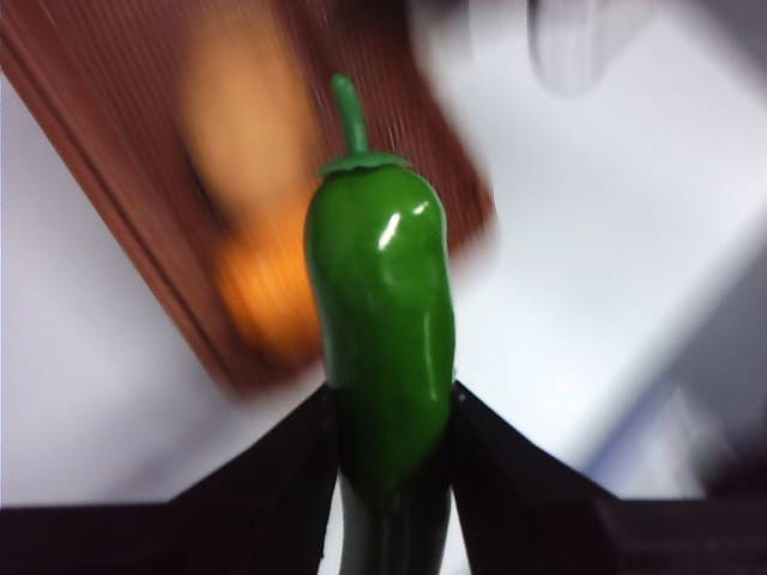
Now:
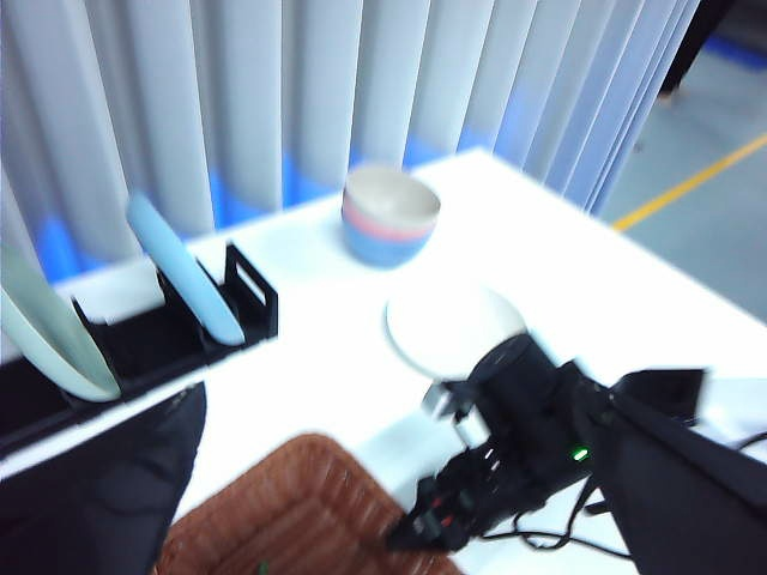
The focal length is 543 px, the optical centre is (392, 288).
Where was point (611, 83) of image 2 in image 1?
out of view
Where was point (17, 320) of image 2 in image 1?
out of view
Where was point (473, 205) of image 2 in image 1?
out of view
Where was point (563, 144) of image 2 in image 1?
out of view
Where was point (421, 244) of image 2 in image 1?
out of view
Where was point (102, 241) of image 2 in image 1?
out of view
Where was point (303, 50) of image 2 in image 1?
out of view
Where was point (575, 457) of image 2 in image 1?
on the gripper
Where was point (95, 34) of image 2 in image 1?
out of view
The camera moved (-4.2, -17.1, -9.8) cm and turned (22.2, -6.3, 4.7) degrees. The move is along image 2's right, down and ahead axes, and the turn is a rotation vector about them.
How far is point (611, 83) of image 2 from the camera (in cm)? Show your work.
In image 1: out of view, so can't triangulate
Estimated depth: about 142.1 cm
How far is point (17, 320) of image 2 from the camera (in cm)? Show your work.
In image 1: out of view, so can't triangulate
Estimated depth: about 46.1 cm
